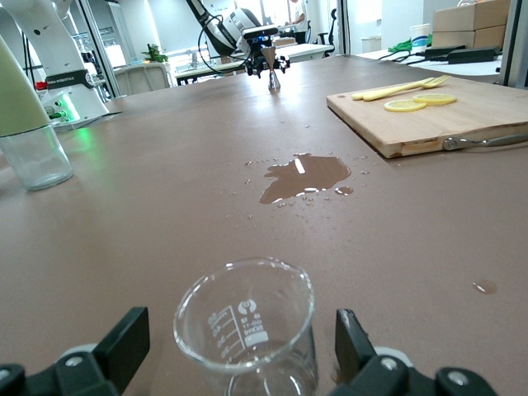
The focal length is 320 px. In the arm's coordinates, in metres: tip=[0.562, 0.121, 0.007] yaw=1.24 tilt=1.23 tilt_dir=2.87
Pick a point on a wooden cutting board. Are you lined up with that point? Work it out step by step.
Wooden cutting board: at (488, 110)
Where the gripper would land if lowered straight down: (251, 335)
Gap right in the image ≈ 0.292 m
Gap up in the image ≈ 0.271 m
Image right, in the arm's axes = (cos(yaw), sin(yaw)) = (cos(1.24), sin(1.24)) = (0.325, 0.946)
Image up, in the arm's axes = (-sin(yaw), cos(yaw)) = (-0.946, 0.325)
Move = gap right × image right + gap up × image up = 0.292 × (0.325, 0.946) + 0.271 × (-0.946, 0.325) = (-0.161, 0.364) m
Target = tip + move = (0.562, 0.121) + (-0.161, 0.364) = (0.401, 0.485) m
Distance to move = √((-0.161)² + 0.364²) = 0.398 m
Lined up (within 0.02 m)? 0.398 ≥ 0.02, so no
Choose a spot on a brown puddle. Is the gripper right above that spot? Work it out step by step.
Brown puddle: at (308, 173)
Where the gripper would land if lowered straight down: (251, 335)
Gap right in the image ≈ 0.059 m
Gap up in the image ≈ 0.207 m
Image right, in the arm's axes = (cos(yaw), sin(yaw)) = (cos(1.24), sin(1.24)) = (0.325, 0.946)
Image up, in the arm's axes = (-sin(yaw), cos(yaw)) = (-0.946, 0.325)
Move = gap right × image right + gap up × image up = 0.059 × (0.325, 0.946) + 0.207 × (-0.946, 0.325) = (-0.177, 0.123) m
Target = tip + move = (0.562, 0.121) + (-0.177, 0.123) = (0.385, 0.244) m
Distance to move = √((-0.177)² + 0.123²) = 0.216 m
Lined up (within 0.02 m)? 0.216 ≥ 0.02, so no
